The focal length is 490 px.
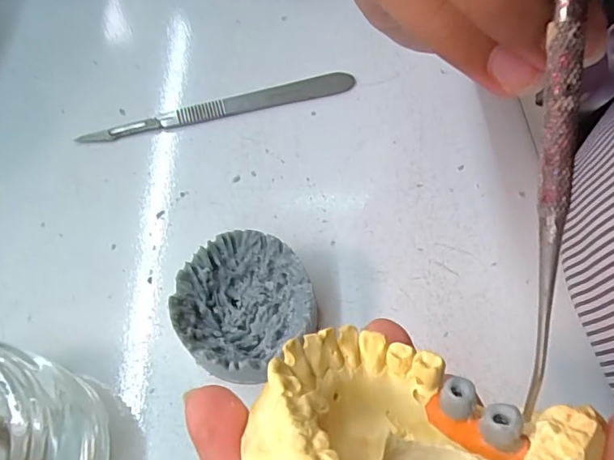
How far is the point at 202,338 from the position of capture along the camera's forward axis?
0.17m

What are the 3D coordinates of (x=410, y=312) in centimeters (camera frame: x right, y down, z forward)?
(4.2, 3.3, 19.6)

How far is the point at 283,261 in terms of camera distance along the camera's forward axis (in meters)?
0.18

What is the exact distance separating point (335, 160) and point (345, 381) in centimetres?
14.1

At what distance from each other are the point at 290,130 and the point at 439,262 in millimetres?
95

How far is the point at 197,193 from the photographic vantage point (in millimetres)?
224

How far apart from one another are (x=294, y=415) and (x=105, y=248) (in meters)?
0.16

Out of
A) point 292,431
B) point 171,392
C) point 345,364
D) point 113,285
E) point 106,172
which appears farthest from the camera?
point 106,172

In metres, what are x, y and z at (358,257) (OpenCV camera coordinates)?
(0.022, 0.012, 0.208)

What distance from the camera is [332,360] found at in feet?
0.36

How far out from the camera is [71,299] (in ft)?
0.66

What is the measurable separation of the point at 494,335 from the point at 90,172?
194 millimetres

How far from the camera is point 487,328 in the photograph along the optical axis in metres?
0.19

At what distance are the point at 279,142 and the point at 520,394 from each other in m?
0.15

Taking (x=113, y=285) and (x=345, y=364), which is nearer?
(x=345, y=364)

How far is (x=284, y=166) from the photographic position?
0.23m

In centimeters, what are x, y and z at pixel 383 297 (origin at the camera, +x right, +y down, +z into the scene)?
(3.1, 2.8, 19.9)

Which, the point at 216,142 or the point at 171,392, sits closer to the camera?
the point at 171,392

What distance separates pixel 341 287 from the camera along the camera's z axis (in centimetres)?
20.2

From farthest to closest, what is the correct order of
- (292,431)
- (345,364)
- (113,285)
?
(113,285) → (345,364) → (292,431)

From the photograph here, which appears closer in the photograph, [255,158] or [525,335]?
[525,335]

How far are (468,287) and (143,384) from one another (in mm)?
134

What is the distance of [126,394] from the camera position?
0.18 m
